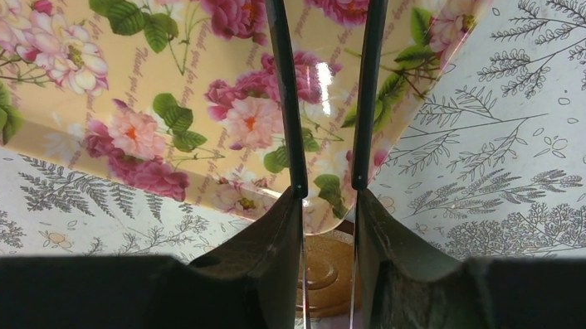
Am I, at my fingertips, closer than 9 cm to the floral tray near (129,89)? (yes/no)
no
